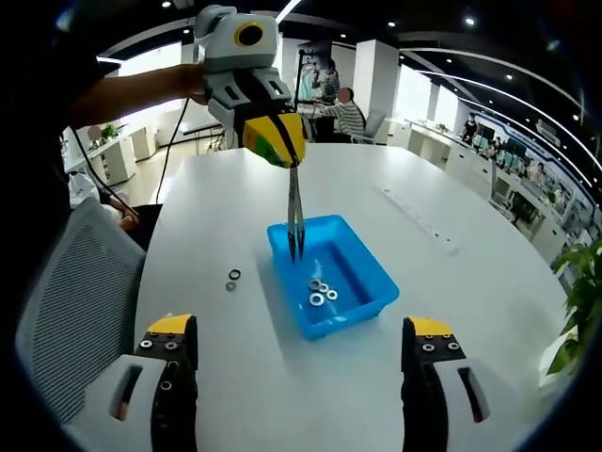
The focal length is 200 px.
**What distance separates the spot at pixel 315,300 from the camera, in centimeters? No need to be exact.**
I'd say 25 cm.

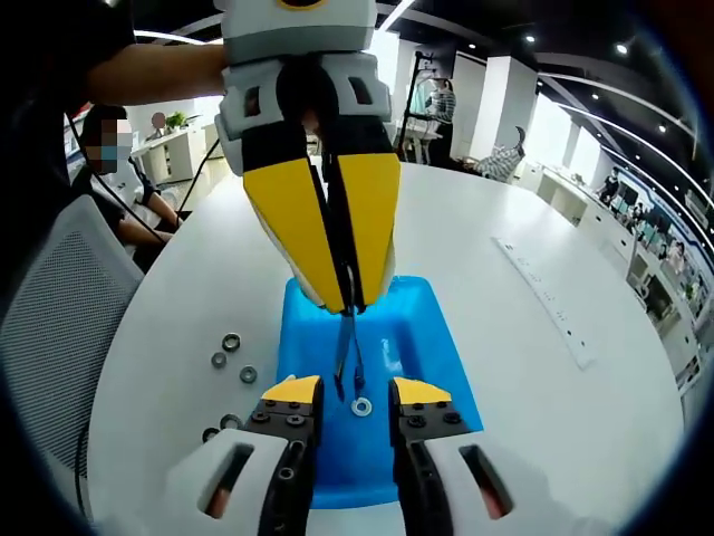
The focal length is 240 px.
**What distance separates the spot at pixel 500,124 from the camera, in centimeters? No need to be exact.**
I'd say 280 cm.

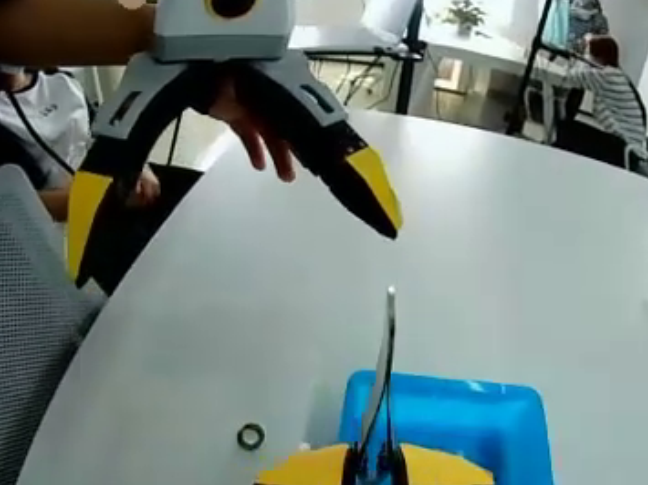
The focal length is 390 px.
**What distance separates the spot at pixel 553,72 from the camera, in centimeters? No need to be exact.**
I'd say 170 cm.

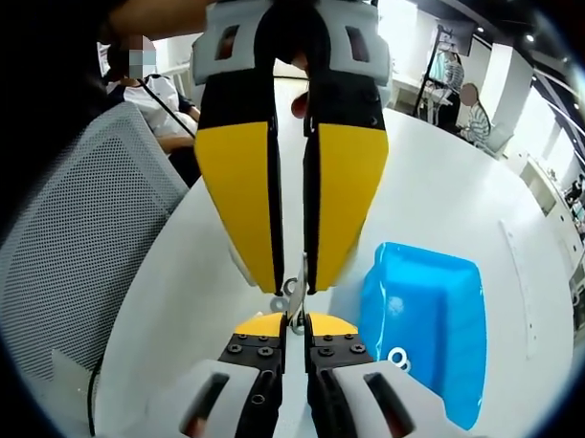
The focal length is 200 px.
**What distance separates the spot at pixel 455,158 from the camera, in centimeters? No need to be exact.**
I'd say 40 cm.

